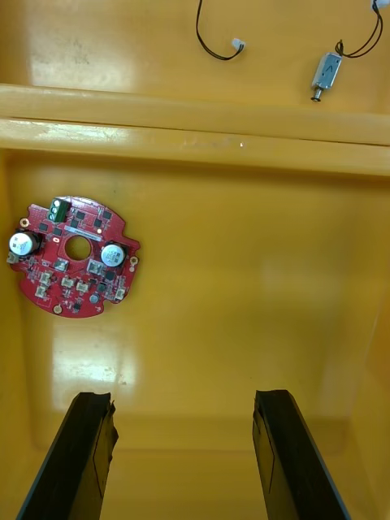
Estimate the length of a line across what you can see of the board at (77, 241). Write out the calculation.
True size ~ 9.0 cm
Endpoints: (53, 313), (91, 200)
Size in pixels = sqrt((91 - 53)**2 + (313 - 200)**2) = 119 px
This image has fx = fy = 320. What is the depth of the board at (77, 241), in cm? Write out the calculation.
Depth = focal length * true size / size in pixels = 320 * 9.0 / 119 = 24.2 cm
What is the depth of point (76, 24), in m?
0.204
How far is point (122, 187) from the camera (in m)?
0.233
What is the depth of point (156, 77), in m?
0.214
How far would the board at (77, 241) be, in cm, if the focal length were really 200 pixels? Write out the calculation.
Depth = focal length * true size / size in pixels = 200 * 9.0 / 119 = 15.1 cm
